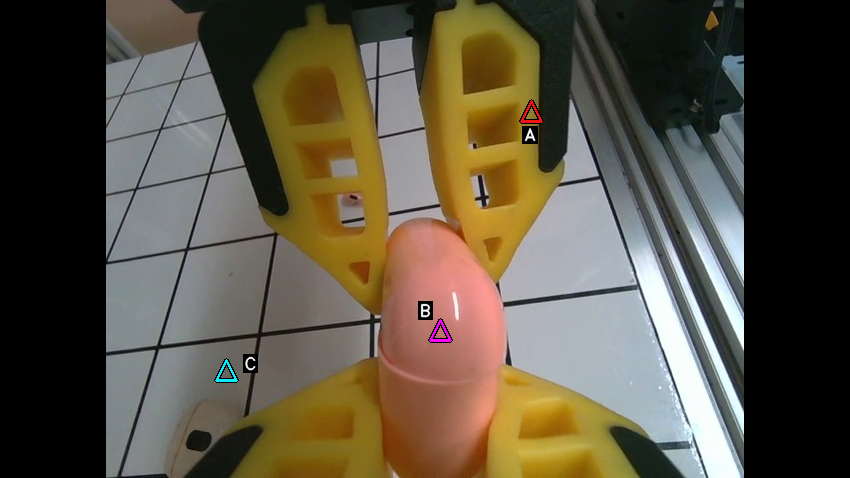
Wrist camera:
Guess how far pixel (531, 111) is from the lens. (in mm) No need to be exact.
80 mm

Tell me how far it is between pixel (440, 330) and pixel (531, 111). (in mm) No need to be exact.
49 mm

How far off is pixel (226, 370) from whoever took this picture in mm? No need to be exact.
319 mm

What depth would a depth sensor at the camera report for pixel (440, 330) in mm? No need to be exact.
60 mm

